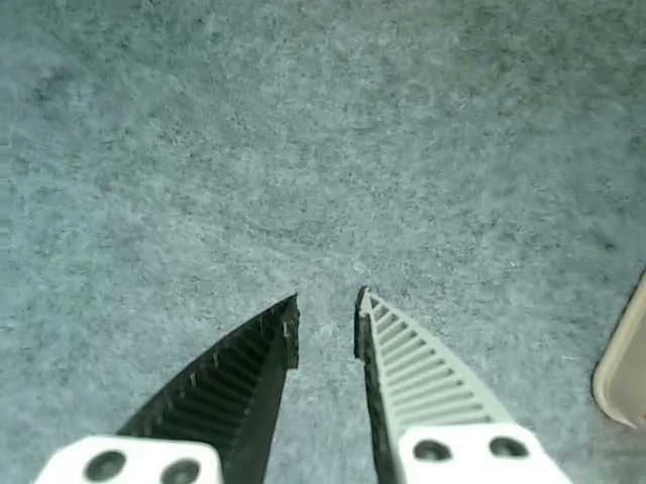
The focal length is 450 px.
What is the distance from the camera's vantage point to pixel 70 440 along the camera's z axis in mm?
221

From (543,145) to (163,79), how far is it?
165 mm

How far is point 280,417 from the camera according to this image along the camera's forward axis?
21.4 cm

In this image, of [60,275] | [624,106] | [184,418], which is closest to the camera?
[184,418]

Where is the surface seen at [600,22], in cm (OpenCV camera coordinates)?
(11.4, -9.0, 18.7)

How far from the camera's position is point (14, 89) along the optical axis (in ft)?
0.661

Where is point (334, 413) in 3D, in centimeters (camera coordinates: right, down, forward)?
(0.6, 8.0, 21.3)

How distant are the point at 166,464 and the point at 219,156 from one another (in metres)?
0.150

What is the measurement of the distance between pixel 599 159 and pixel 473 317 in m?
0.085

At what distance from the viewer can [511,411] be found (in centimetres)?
20.9

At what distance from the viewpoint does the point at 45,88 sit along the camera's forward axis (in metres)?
0.201

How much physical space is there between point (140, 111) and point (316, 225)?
3.60 inches

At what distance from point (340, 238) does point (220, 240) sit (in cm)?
5.4

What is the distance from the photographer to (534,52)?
190 mm

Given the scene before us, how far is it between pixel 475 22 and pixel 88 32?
164mm

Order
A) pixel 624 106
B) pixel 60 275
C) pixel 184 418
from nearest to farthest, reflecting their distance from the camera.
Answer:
pixel 184 418 → pixel 624 106 → pixel 60 275

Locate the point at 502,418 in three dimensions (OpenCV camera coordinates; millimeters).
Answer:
(32, 32, 83)

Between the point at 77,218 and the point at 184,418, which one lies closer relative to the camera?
the point at 184,418

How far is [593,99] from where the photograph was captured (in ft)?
0.626

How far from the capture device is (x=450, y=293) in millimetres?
203

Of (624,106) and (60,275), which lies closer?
(624,106)

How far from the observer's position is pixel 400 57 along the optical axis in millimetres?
192

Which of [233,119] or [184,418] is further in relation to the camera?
[233,119]
